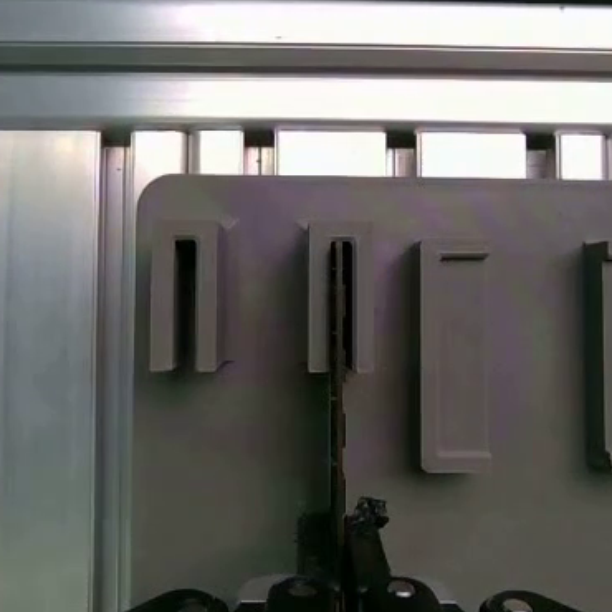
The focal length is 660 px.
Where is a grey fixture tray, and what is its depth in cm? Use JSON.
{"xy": [568, 440], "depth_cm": 17.4}
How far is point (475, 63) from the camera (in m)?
0.18
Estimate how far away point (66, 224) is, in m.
0.18
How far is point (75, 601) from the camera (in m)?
0.17
